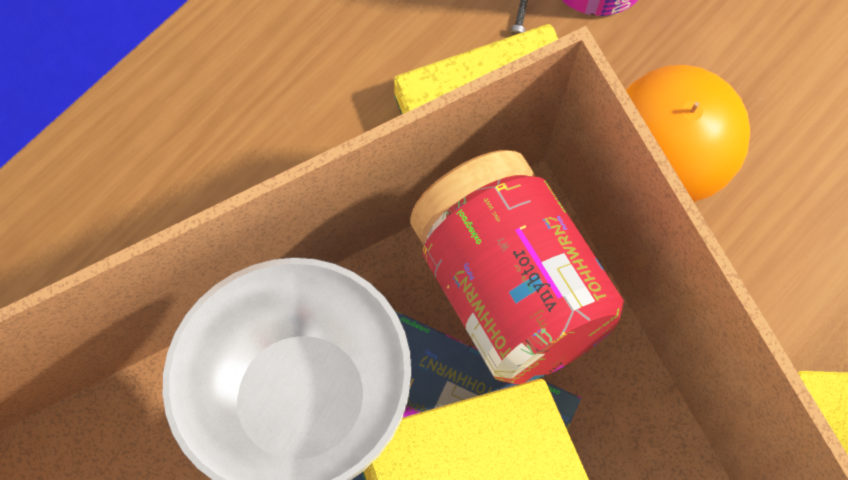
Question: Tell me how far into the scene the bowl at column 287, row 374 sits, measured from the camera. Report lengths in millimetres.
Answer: 567 millimetres.

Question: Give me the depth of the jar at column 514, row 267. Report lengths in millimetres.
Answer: 535 millimetres.

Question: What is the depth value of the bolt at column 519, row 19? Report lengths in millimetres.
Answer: 731 millimetres.

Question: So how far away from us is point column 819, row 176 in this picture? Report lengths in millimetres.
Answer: 712 millimetres.

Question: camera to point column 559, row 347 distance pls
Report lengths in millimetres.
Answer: 544 millimetres.

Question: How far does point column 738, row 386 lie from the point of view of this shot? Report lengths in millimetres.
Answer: 573 millimetres.

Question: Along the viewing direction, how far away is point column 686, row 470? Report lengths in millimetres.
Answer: 662 millimetres.

